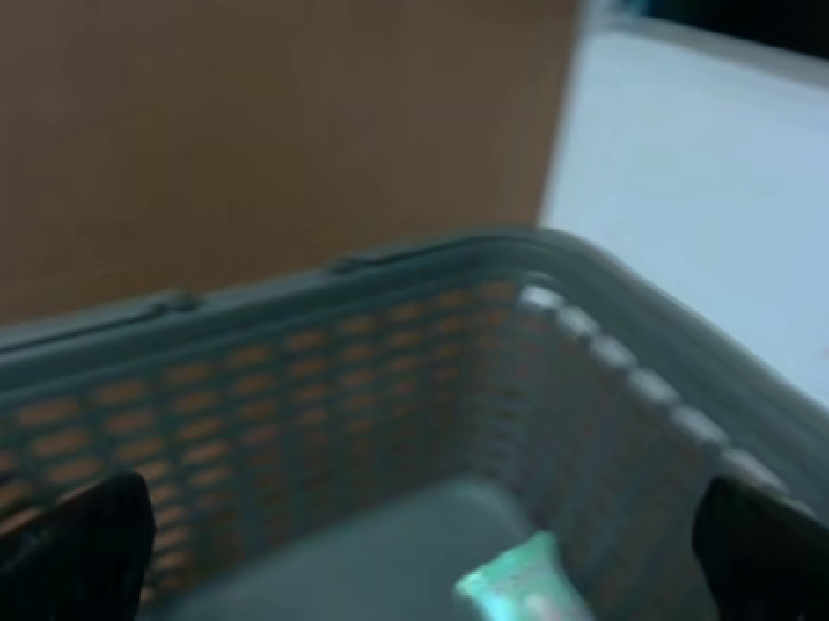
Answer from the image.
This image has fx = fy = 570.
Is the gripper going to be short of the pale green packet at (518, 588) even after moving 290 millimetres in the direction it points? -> Nope
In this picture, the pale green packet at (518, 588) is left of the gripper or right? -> right
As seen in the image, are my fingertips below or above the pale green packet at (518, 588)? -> Above
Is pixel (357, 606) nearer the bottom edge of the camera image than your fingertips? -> Yep
